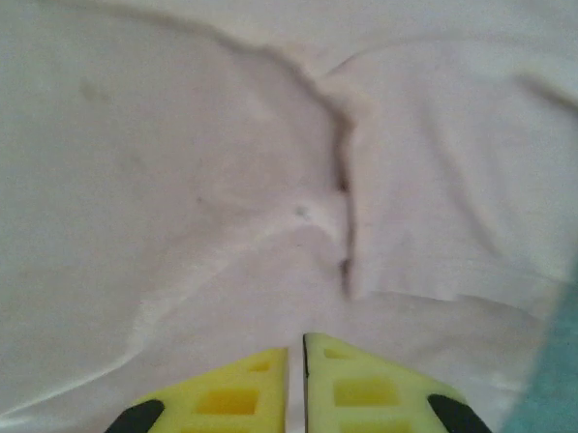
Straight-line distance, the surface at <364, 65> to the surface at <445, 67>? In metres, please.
0.055 meters
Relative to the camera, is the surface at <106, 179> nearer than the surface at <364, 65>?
Yep
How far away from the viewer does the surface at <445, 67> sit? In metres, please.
0.215 meters
